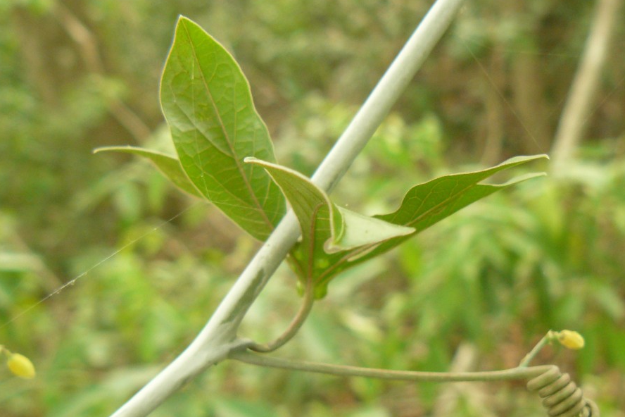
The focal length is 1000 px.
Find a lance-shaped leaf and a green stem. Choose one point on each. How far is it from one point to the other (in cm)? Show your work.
Lance-shaped leaf: at (424, 211), depth ≈ 21.1 cm
Green stem: at (390, 373), depth ≈ 20.4 cm
Offset across the image ≈ 3.4 cm
Depth offset = 21.1 - 20.4 = 0.7 cm
Distance = √(offset across the image² + depth offset²) = √(3.4² + 0.7²) = 3.5 cm
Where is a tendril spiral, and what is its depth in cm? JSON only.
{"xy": [565, 406], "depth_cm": 21.5}
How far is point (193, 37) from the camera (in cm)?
20.7
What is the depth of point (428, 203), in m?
0.210
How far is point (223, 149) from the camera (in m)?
0.217
